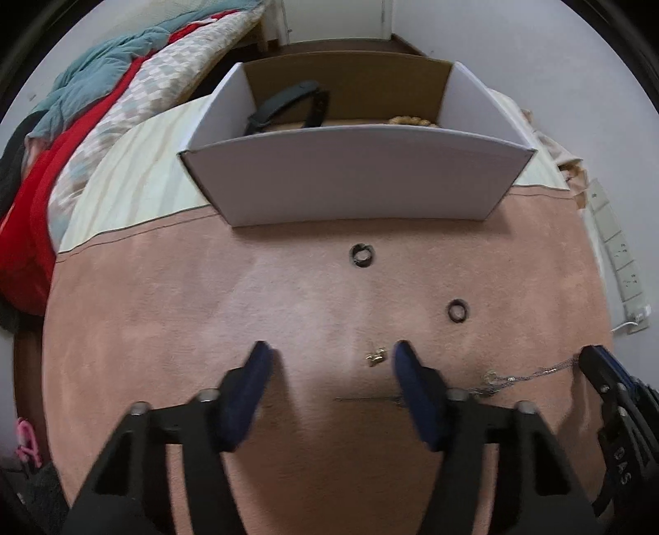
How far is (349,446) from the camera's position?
4.27 inches

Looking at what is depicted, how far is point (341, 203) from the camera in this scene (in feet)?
0.458

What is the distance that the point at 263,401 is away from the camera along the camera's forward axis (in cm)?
11.8

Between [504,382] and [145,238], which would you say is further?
[145,238]

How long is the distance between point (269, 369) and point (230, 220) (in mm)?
95

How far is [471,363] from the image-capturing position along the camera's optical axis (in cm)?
12.0

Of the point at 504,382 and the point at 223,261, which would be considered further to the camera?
the point at 223,261

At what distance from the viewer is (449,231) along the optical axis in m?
0.151

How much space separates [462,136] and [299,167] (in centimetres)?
7.9

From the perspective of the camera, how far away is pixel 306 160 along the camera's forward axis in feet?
0.352

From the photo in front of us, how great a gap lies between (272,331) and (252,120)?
0.440ft

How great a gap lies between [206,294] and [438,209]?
153 millimetres

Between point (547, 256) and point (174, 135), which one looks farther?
point (174, 135)

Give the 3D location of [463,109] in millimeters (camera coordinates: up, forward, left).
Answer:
(133, 145, -103)

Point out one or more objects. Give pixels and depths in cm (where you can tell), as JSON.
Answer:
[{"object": "beaded bracelet", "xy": [408, 120]}, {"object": "black band", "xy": [288, 109]}, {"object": "thin dark pin", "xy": [367, 398], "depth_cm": 11.8}, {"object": "white cardboard box", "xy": [358, 181], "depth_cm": 12.2}]

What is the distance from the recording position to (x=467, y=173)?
0.112 metres

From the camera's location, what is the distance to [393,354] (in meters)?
0.125

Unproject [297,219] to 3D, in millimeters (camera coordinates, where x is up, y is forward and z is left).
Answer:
(37, 153, 21)
